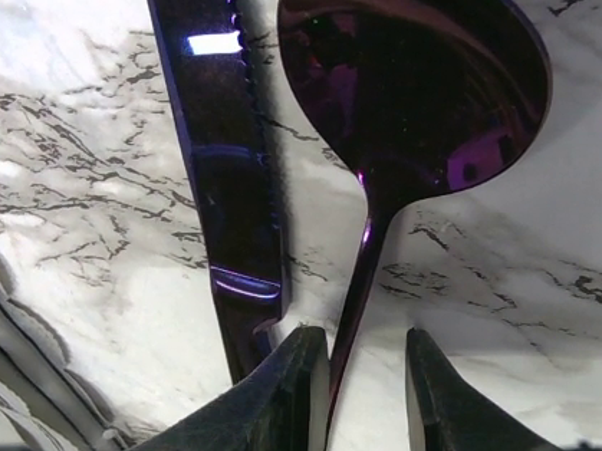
Input: Which one's nearer, the surface at x=470, y=56 or the surface at x=369, y=421?
Output: the surface at x=470, y=56
Input: Which one's nearer, the surface at x=289, y=109 or the surface at x=575, y=36?
Output: the surface at x=575, y=36
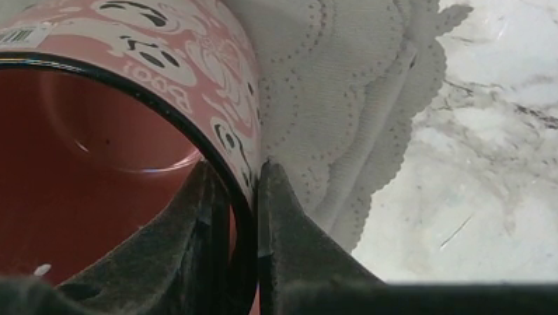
Input: Which one's nearer, the surface at x=453, y=42 or the surface at x=218, y=97?
Output: the surface at x=218, y=97
Input: Which one's nearer, the surface at x=216, y=158 or the surface at x=495, y=256?
Output: the surface at x=216, y=158
